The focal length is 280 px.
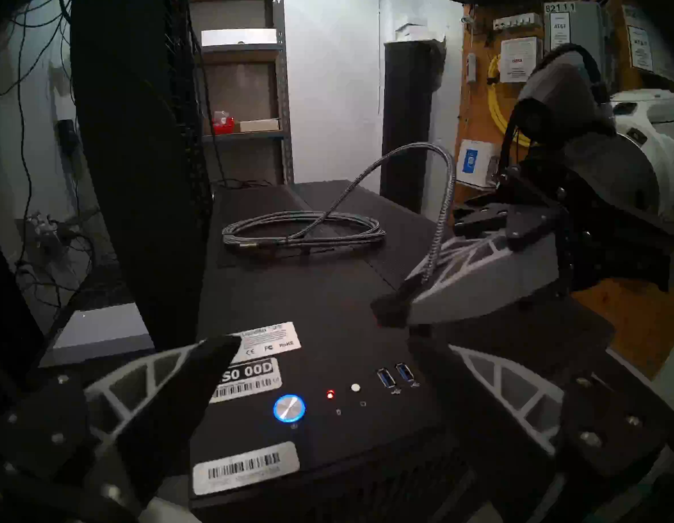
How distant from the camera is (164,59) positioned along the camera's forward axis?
1.005 ft

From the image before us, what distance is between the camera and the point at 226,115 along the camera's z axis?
1.250m

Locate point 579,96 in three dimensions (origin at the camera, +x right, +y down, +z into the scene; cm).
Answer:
(11.9, -8.0, 11.0)

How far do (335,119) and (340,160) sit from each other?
24.9cm

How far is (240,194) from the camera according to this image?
1.947 ft

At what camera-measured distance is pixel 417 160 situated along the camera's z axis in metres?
1.620

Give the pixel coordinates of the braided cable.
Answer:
(442, 208)

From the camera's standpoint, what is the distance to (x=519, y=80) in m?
0.933

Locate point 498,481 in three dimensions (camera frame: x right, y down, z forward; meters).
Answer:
(0.040, 0.054, 0.057)

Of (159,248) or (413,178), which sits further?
(413,178)

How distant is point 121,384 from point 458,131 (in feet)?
5.358

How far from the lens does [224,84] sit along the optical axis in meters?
1.354

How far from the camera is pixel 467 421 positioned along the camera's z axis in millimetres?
73

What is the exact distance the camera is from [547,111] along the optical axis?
0.118 m

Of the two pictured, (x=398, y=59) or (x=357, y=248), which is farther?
(x=398, y=59)

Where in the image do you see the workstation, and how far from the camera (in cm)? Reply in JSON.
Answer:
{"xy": [317, 302], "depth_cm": 24.0}

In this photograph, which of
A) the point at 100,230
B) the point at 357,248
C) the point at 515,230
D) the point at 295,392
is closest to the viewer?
the point at 515,230

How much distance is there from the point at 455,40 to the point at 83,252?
217.5cm

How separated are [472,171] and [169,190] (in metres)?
1.245
